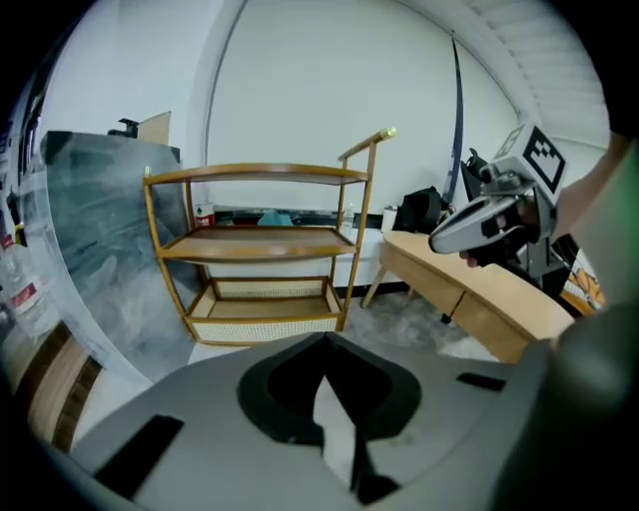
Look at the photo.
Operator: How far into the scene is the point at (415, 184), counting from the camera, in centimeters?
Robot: 92.2 cm
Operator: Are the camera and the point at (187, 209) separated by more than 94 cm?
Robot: nope
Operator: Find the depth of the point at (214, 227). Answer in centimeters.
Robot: 60.6 cm
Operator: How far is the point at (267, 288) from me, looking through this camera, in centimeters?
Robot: 79.2 cm
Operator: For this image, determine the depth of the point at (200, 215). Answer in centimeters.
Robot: 57.8 cm
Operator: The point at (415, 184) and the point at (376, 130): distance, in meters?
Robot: 0.472 m
